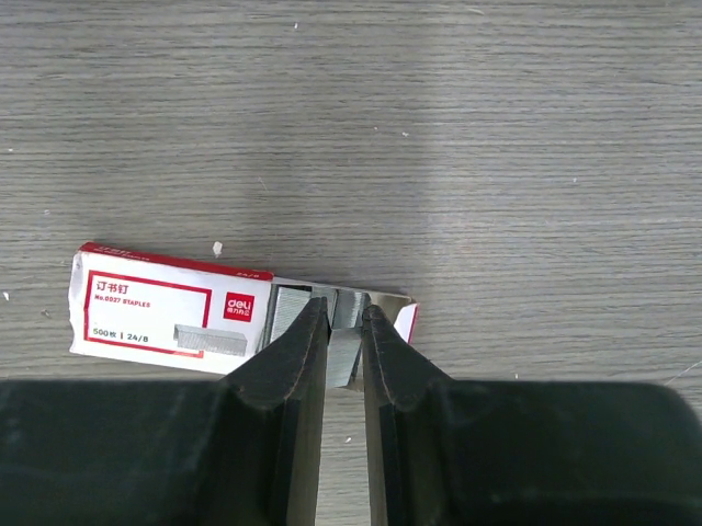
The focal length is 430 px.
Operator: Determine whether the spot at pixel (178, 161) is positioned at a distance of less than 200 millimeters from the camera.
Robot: yes
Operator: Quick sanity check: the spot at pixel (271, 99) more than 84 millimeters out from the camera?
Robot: yes
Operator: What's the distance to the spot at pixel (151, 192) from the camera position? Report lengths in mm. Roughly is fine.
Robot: 155
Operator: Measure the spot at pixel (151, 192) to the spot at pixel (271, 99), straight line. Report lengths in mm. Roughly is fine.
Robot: 55
